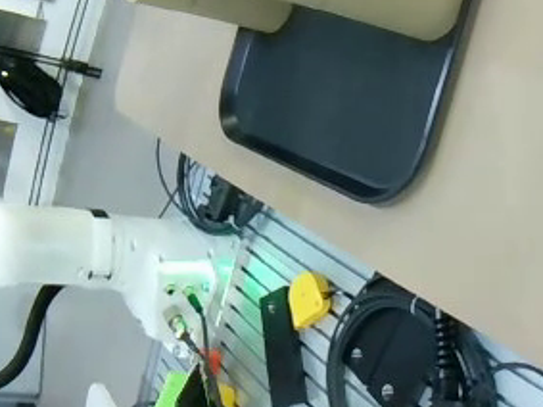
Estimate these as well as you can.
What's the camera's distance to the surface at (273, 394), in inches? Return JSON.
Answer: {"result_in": 33.6}
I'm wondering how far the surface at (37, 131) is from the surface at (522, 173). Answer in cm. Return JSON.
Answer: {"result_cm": 423.1}
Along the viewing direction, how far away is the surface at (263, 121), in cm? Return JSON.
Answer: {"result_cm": 70.8}
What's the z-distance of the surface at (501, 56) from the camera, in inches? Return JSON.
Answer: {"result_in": 17.9}
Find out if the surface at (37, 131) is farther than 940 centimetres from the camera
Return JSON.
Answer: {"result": false}
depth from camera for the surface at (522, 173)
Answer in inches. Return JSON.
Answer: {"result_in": 16.8}
